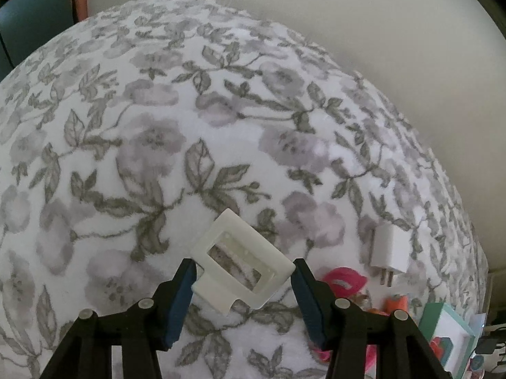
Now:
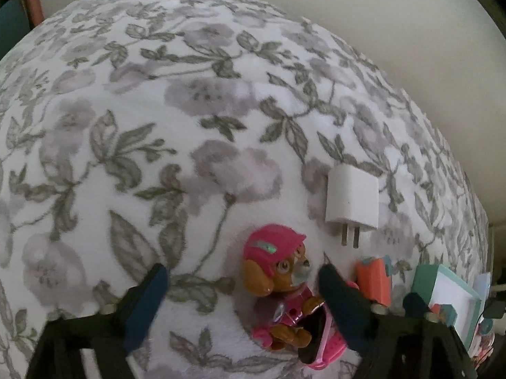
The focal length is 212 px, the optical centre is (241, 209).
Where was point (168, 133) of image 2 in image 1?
[262, 178]
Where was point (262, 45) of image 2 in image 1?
[328, 100]
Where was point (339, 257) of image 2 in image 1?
[375, 293]
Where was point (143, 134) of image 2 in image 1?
[239, 174]
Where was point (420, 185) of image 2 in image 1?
[435, 238]
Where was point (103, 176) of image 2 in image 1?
[199, 207]
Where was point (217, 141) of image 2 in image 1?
[302, 193]
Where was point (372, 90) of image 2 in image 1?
[407, 151]
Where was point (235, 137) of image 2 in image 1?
[314, 191]
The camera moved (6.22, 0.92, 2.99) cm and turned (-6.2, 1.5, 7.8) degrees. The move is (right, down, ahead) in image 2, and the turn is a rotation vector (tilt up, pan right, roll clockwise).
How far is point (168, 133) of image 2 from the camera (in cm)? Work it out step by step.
Same point in image 1: (262, 178)
Lens distortion: too large to triangulate
Estimated depth ≈ 14.3 cm
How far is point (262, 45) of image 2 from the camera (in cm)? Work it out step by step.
Same point in image 1: (328, 100)
Lens distortion: too large to triangulate
Estimated depth ≈ 19.0 cm
